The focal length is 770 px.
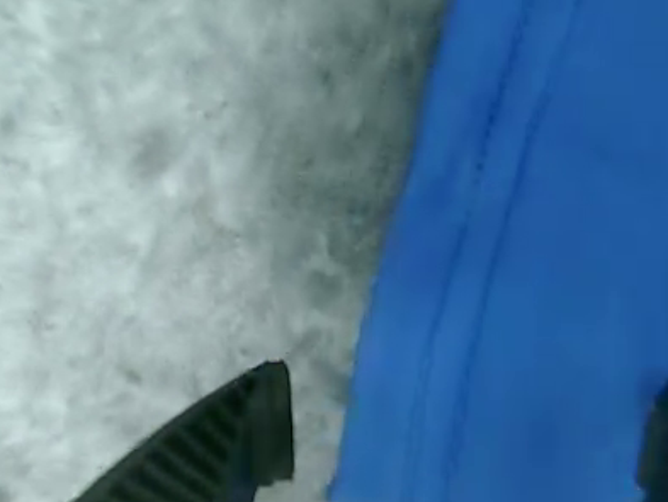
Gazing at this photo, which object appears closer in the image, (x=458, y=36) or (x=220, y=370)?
(x=458, y=36)

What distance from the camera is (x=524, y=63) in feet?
0.40

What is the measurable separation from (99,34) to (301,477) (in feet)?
0.30

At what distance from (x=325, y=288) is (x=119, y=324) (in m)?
0.04

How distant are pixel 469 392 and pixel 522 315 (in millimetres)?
18

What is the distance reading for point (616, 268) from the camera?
12.4 cm

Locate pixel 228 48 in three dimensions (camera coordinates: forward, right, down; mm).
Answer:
(120, -16, -31)

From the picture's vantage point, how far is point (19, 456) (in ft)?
0.49

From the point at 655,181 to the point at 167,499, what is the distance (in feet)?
0.28

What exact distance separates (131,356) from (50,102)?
47mm

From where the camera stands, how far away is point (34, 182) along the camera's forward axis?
128 mm

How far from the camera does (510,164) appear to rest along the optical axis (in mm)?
124

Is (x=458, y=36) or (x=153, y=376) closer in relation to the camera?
(x=458, y=36)

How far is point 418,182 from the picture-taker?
128 mm

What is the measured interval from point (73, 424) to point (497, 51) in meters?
0.10

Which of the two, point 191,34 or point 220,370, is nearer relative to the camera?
point 191,34

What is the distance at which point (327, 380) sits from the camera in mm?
144

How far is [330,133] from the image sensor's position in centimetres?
12.5

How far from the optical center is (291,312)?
13.8 cm

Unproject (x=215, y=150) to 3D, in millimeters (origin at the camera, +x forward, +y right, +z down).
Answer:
(126, -20, -16)

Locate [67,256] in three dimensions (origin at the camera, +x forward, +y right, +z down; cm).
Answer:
(13.3, -4.6, 0.1)
